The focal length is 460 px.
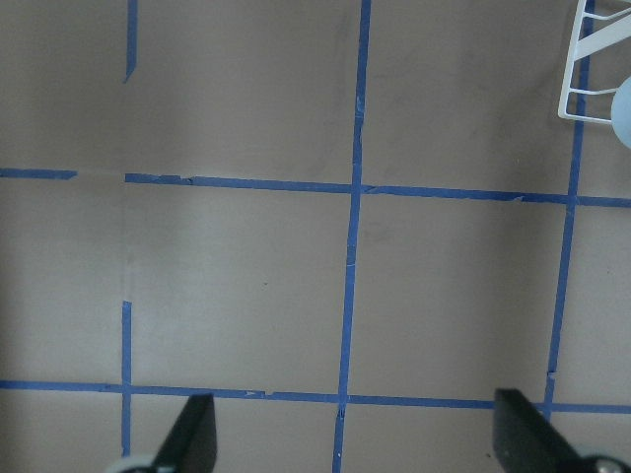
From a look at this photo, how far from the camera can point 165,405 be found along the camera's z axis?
0.524 meters

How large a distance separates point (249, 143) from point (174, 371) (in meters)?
0.270

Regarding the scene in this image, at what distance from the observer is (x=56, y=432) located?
0.527m

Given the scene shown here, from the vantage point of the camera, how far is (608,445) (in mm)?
534

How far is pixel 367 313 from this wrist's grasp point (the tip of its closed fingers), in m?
0.359

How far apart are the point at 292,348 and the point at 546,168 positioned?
0.344 m

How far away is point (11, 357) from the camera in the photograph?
516mm

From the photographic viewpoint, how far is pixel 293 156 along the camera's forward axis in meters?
0.495

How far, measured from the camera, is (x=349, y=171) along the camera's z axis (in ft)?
1.633

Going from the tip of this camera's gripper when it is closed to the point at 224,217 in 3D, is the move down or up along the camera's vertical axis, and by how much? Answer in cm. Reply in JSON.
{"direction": "up", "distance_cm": 7.9}

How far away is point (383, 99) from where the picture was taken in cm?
48.9

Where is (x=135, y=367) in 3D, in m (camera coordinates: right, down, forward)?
(-0.206, 0.148, 0.519)

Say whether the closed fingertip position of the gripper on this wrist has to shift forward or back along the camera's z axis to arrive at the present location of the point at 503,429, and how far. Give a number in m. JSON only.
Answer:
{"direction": "back", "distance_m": 0.022}

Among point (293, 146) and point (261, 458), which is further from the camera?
point (261, 458)

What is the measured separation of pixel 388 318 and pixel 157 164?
0.306 m

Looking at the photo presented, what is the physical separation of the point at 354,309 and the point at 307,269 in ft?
0.230

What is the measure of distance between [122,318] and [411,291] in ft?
1.065

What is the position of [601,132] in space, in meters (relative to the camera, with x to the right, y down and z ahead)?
(0.308, -0.113, 0.495)

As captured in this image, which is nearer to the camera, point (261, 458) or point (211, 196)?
point (211, 196)

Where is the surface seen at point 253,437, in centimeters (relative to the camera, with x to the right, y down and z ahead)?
(-7.3, 23.2, 53.0)

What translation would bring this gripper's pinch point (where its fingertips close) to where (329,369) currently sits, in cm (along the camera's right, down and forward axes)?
(0.2, 9.3, 36.2)

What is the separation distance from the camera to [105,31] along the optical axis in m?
0.479

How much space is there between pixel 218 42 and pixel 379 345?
1.221ft

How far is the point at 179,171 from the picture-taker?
1.627 feet

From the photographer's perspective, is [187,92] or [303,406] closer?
[187,92]
